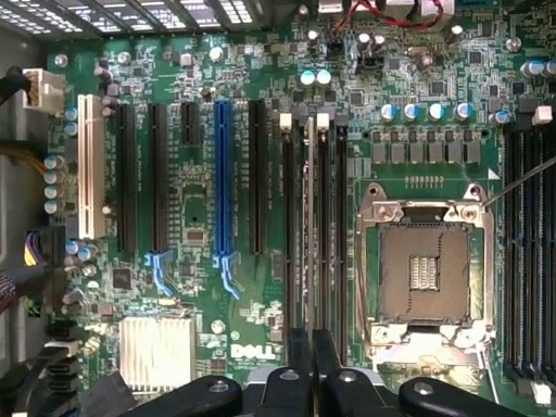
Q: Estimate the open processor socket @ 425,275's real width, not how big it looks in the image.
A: 7.7 centimetres
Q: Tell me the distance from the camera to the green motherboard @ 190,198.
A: 26.2 centimetres
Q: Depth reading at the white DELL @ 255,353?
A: 25.8 centimetres
